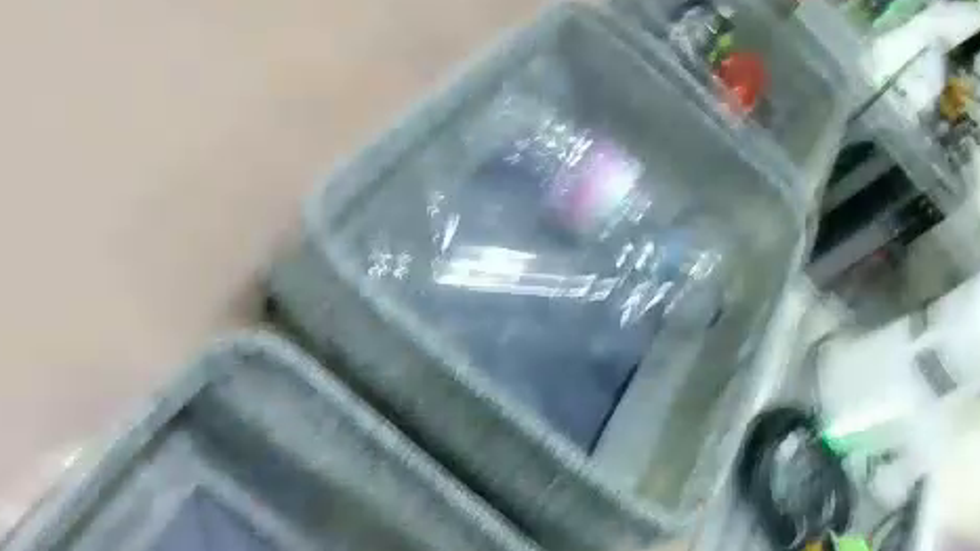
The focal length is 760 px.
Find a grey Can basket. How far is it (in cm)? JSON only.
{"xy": [627, 495], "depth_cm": 31.1}
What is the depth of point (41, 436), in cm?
26.6
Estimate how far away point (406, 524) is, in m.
0.298
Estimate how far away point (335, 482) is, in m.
0.294
